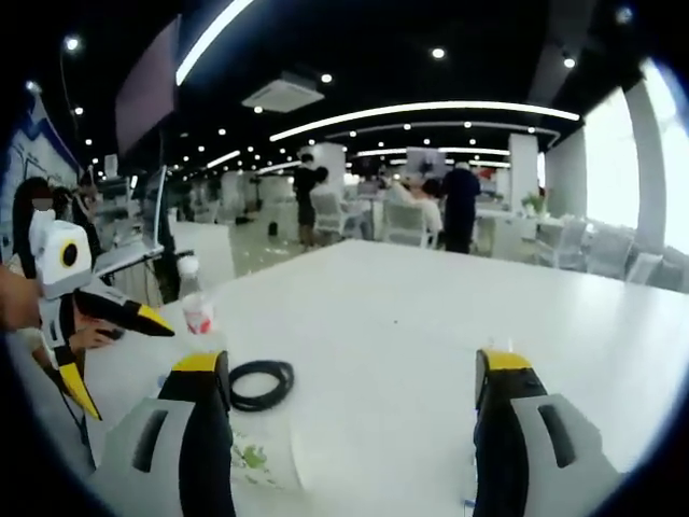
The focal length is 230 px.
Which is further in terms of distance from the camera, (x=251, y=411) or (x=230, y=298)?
(x=230, y=298)

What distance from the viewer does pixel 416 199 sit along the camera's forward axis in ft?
7.351

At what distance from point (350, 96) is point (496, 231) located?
316.0cm

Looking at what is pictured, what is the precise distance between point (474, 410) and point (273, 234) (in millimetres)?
5125

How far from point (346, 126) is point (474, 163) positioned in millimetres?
3216

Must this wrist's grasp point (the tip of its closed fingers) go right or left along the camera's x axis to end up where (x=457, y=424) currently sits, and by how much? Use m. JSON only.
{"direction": "right", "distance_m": 0.117}

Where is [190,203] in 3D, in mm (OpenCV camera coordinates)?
(-3484, -1116, 4022)

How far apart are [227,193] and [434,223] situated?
14.814 ft

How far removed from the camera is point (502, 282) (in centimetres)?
57.3

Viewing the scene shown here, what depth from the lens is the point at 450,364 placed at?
0.301 meters

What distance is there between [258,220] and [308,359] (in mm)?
5155

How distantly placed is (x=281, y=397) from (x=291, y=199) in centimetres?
484.5

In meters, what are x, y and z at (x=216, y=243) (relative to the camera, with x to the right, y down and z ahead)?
(-1.213, -0.093, 1.841)

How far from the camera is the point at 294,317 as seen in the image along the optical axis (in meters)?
0.463

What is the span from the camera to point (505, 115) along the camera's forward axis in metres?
3.327

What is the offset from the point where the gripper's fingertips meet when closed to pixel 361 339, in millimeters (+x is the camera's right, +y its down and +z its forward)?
(9, 96, 258)

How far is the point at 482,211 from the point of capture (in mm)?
2655

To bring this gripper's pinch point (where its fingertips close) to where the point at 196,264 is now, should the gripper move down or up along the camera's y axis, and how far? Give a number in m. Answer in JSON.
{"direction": "up", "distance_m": 0.040}

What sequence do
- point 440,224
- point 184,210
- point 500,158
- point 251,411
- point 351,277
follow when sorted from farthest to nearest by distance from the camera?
point 500,158 > point 184,210 > point 440,224 > point 351,277 > point 251,411

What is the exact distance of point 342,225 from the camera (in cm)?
295.4

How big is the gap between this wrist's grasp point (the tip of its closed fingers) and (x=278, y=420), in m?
0.197

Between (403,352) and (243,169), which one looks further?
(243,169)

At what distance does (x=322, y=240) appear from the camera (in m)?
3.203

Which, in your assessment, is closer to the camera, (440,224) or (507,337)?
(507,337)

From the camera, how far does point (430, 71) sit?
91.23 inches

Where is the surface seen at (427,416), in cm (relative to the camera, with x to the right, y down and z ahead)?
(9.6, 19.8, 21.6)

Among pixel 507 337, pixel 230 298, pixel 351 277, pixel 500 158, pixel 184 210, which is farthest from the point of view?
pixel 500 158
